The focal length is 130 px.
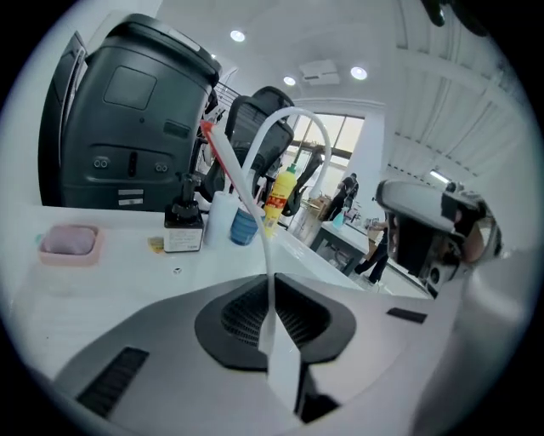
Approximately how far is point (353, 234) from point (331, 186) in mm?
4049

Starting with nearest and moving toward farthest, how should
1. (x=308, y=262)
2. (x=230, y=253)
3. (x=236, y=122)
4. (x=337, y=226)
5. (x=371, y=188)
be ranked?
1. (x=230, y=253)
2. (x=308, y=262)
3. (x=236, y=122)
4. (x=337, y=226)
5. (x=371, y=188)

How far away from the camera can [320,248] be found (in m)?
1.044

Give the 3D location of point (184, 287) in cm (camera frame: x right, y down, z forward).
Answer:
(-12.7, 10.6, 15.2)

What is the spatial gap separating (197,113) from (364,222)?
470.6 cm

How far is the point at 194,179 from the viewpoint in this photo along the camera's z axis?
17.9 centimetres

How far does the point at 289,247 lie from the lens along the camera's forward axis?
38.5 cm

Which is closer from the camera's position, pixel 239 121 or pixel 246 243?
pixel 246 243

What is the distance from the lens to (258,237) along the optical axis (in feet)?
1.251

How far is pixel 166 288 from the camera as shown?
13.5 centimetres

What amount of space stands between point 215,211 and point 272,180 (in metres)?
0.969

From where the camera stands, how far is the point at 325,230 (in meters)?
0.943

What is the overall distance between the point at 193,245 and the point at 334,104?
627.1 cm

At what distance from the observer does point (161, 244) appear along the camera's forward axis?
7.37 inches

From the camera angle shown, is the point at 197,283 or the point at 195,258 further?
the point at 195,258

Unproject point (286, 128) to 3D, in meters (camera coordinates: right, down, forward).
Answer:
(0.098, -0.560, 0.725)

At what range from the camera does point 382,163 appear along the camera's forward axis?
3238 millimetres

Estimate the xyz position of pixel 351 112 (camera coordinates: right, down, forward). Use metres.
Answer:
(3.161, -4.025, 3.711)

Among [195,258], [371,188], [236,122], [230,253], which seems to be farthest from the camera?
[371,188]

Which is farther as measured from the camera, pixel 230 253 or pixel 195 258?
pixel 230 253

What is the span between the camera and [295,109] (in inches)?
8.28

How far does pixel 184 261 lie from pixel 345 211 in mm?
1203

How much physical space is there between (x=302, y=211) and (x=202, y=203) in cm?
251.8
